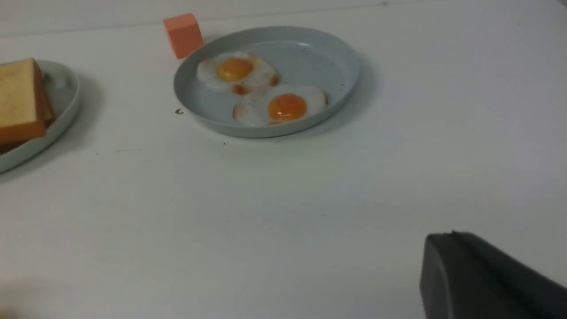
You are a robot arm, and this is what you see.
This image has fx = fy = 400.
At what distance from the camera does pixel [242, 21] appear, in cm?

53.7 centimeters.

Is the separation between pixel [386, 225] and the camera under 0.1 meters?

No.

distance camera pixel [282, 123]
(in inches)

13.6 inches.

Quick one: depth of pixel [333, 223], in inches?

11.4 inches.

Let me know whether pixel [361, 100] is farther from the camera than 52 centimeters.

No.

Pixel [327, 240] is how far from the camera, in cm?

27.9 centimeters.

